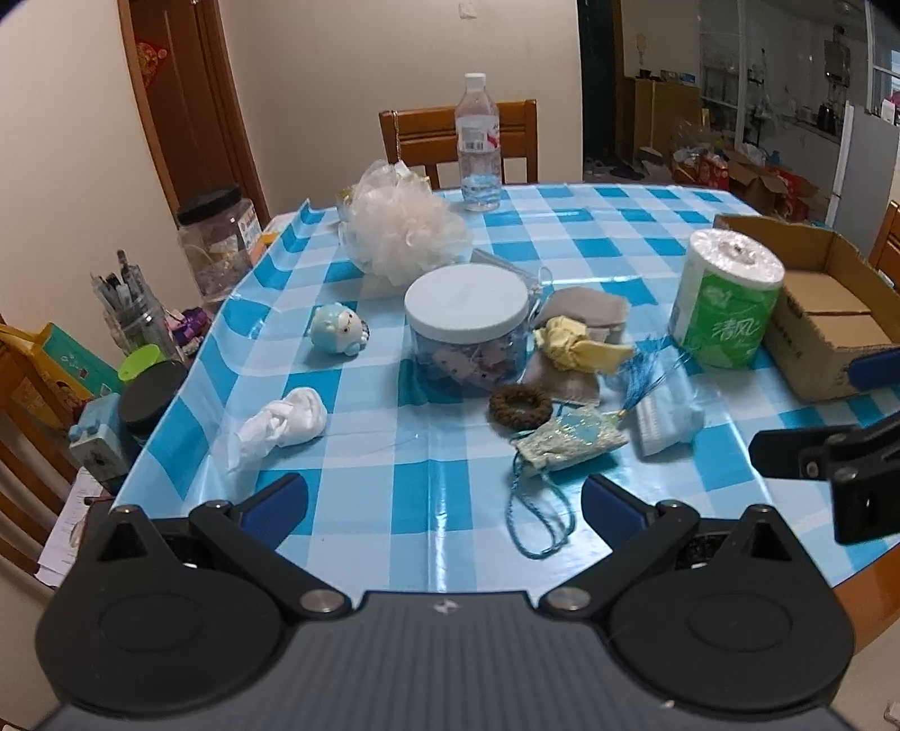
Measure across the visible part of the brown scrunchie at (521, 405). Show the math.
Actual size ≈ 4.8 cm
Opposite edges: (488, 407), (552, 407)
Apparent size = 552 - 488 = 64 px
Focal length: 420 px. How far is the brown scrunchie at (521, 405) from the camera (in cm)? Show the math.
Depth = focal length * actual size / apparent size = 420 * 4.8 / 64 = 31.5 cm
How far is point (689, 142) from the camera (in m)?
2.873
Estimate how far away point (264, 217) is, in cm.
206.6
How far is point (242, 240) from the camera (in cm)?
46.4
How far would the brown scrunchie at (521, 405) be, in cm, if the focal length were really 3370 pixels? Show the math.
Depth = focal length * actual size / apparent size = 3370 * 4.8 / 64 = 252.8 cm
